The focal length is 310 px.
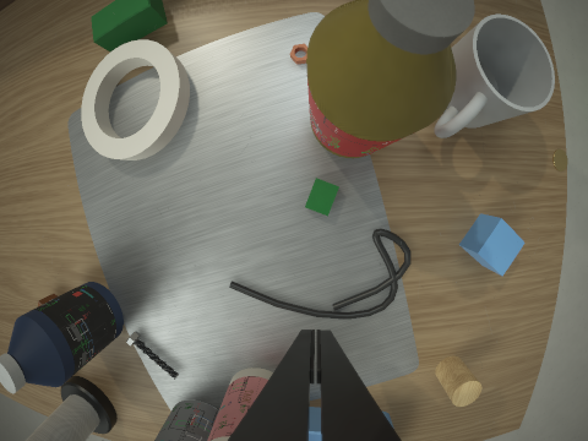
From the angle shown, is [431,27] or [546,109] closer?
[431,27]

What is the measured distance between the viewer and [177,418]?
25.8cm

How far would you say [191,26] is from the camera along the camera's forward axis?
9.65 inches

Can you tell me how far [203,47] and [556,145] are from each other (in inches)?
14.65

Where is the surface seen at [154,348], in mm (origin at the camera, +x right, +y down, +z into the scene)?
(-152, 136, 289)

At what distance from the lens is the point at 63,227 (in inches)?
11.03

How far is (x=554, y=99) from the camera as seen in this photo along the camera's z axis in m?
0.227

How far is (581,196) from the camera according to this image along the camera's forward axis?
1071 millimetres

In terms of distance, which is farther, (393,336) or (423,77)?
(393,336)

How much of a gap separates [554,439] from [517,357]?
8.052 feet

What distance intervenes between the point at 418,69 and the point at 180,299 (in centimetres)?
27.4

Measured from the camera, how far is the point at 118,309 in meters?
0.281

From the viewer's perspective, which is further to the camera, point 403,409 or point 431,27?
point 403,409

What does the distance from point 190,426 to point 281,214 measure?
23.1cm

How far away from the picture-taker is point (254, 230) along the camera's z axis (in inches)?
10.43

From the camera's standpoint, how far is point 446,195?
250mm

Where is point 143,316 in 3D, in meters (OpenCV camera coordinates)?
(-0.158, 0.099, 0.284)

